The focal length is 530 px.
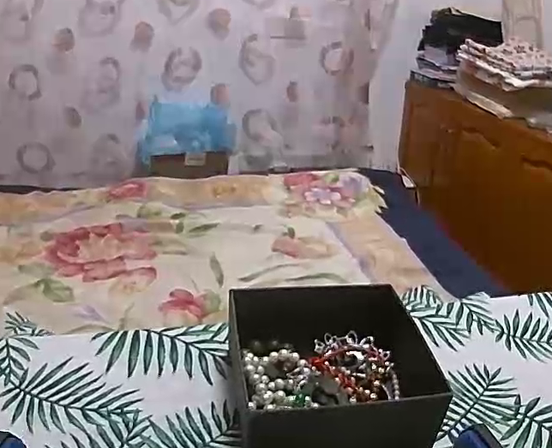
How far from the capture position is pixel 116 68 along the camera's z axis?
199.9cm

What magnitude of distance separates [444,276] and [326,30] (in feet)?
4.49

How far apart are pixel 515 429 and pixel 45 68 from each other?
6.734 feet

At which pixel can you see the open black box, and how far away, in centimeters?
[333,380], 34.5 centimeters

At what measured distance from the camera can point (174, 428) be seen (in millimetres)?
331

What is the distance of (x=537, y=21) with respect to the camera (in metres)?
1.93

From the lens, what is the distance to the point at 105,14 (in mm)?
1898

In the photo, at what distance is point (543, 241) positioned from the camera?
1552 millimetres

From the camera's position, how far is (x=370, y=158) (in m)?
2.40

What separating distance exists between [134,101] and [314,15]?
0.82 m

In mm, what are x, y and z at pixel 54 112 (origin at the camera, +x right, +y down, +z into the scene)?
(-885, -470, 1977)

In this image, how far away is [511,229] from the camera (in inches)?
67.43

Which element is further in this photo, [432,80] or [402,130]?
[402,130]

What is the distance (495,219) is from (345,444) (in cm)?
169.1

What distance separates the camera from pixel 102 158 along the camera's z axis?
6.929 feet

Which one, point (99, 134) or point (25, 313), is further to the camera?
point (99, 134)

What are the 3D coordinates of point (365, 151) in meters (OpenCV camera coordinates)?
(0.407, -0.335, 2.371)

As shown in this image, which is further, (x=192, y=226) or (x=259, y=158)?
(x=259, y=158)
